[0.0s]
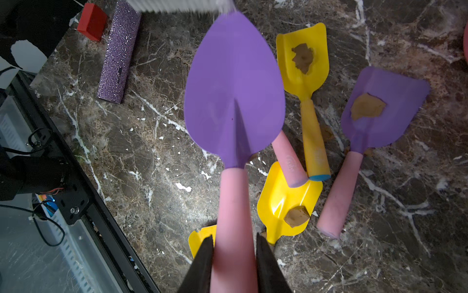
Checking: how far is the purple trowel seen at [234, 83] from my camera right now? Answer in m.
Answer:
0.105
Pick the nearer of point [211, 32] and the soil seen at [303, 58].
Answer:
point [211, 32]
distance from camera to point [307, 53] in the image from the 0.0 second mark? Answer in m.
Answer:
0.233
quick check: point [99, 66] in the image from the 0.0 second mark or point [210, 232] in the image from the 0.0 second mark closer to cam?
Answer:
point [210, 232] in the image from the 0.0 second mark
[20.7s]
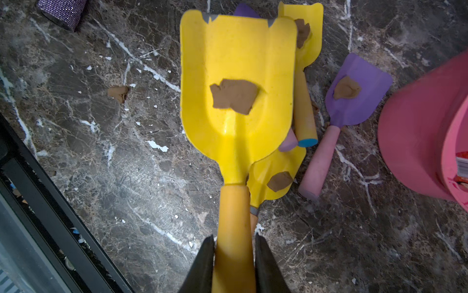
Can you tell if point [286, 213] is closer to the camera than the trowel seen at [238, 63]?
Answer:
nope
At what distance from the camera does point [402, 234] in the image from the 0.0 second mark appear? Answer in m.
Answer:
0.199
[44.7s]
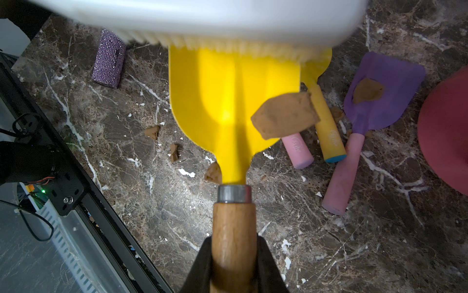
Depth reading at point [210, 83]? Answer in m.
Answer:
0.090
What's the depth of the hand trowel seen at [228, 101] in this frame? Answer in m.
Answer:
0.090
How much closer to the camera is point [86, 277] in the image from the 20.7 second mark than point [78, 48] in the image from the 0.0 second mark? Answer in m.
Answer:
0.160
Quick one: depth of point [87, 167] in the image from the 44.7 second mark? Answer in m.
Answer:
0.309
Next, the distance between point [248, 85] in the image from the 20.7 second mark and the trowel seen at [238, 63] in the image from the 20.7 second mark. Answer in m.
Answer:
0.015
